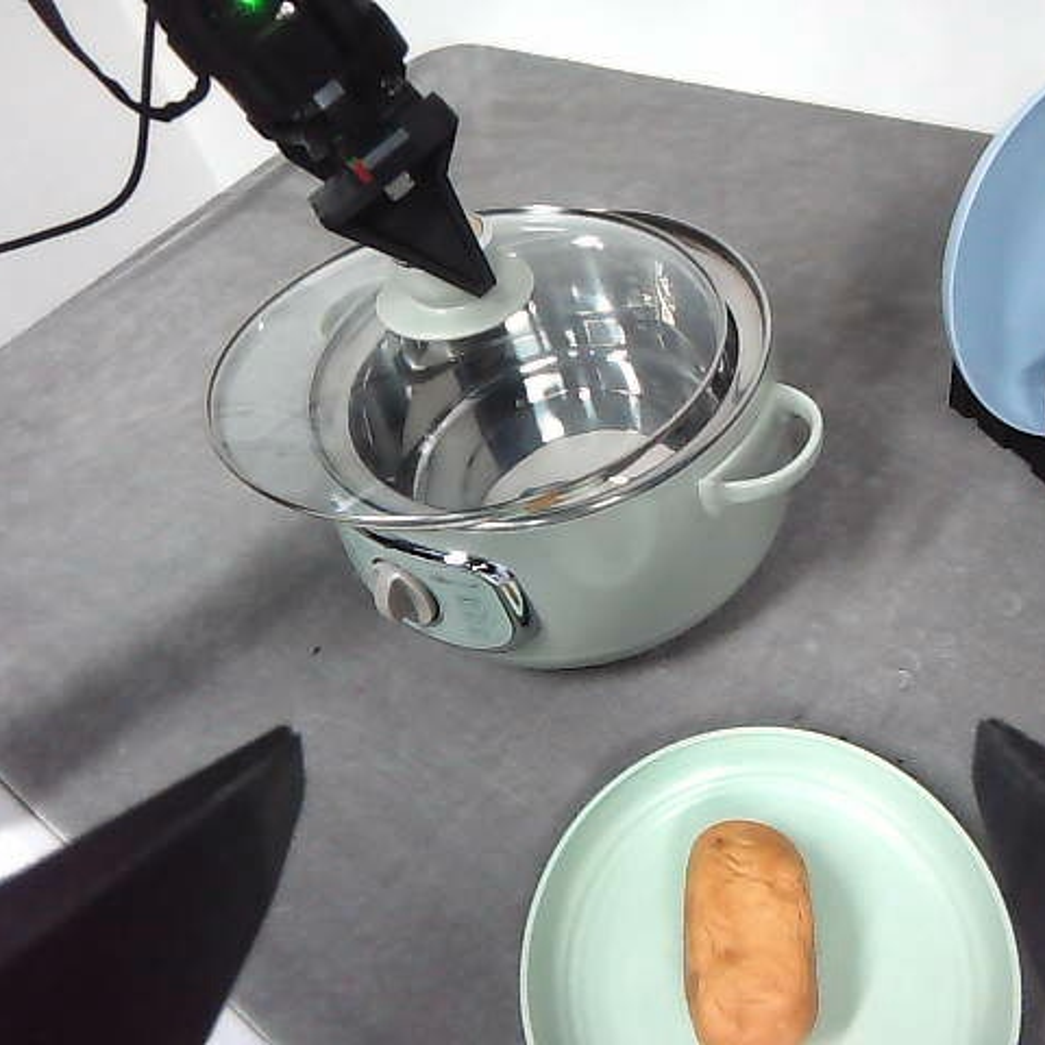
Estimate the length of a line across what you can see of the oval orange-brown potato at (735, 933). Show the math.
Physical span ≈ 5.0 cm
Opposite edges: (684, 936), (812, 930)
Span in the image = √((812 - 684)² + (936 - 930)²) = 128 px
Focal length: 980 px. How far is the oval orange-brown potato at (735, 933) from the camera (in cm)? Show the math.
Depth = focal length × physical span / span in the image = 980 × 5.0 / 128 = 38.3 cm
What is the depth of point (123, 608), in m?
0.61
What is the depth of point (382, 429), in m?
0.54
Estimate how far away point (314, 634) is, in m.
0.57
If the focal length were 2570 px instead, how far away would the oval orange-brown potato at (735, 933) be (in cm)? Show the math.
Depth = focal length × physical span / span in the image = 2570 × 5.0 / 128 = 100.4 cm
